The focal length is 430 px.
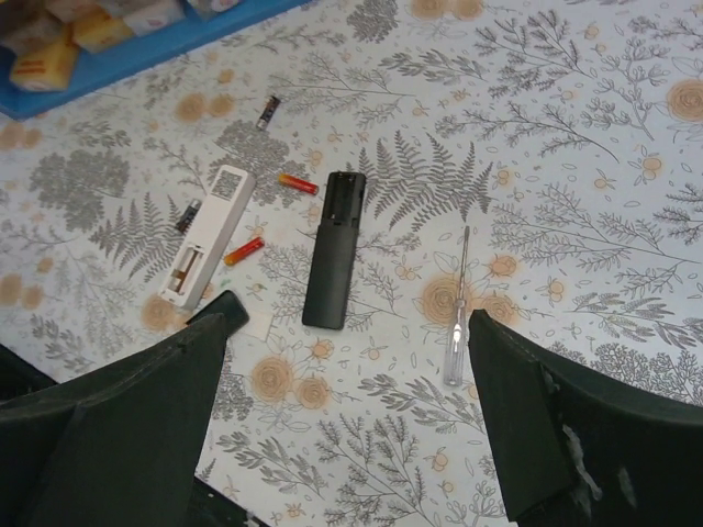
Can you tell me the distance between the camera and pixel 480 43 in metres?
0.421

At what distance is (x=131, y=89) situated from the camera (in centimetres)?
53.3

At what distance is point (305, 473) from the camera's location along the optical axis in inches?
14.37

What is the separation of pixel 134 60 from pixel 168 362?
55.6cm

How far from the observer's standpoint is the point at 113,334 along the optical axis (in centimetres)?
45.0

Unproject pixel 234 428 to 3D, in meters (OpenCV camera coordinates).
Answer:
(-0.107, 0.146, 0.391)

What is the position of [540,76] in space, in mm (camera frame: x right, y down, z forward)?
(175, -178, 396)

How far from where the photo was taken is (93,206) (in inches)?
19.72

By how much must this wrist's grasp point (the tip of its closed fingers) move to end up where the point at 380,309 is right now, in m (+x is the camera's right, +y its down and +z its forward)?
(0.027, 0.017, 0.234)

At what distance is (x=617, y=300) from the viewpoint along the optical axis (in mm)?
335

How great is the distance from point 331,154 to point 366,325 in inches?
6.94

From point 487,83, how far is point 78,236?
0.476 metres

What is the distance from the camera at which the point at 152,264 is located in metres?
0.459

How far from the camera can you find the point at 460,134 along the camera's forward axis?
1.322ft

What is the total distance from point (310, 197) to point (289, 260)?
0.067 meters

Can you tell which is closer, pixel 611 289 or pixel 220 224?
pixel 611 289

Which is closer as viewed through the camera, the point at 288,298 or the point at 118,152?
the point at 288,298

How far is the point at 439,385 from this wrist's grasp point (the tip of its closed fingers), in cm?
23.1

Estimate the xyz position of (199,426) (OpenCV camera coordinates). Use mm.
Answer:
(-43, 45, 121)

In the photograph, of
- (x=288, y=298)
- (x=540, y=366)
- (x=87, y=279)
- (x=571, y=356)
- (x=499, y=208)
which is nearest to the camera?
(x=540, y=366)

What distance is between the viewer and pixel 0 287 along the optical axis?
510 mm

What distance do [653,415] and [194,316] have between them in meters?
0.403

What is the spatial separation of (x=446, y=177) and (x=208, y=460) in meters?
0.338

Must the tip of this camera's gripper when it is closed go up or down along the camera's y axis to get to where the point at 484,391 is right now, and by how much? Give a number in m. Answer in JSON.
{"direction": "down", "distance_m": 0.018}

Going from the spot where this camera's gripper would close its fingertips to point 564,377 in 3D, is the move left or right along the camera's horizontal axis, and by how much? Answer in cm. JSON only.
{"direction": "right", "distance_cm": 4.6}

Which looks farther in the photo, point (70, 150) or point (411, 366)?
point (70, 150)

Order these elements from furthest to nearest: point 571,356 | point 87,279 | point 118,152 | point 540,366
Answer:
point 118,152 > point 87,279 > point 571,356 > point 540,366
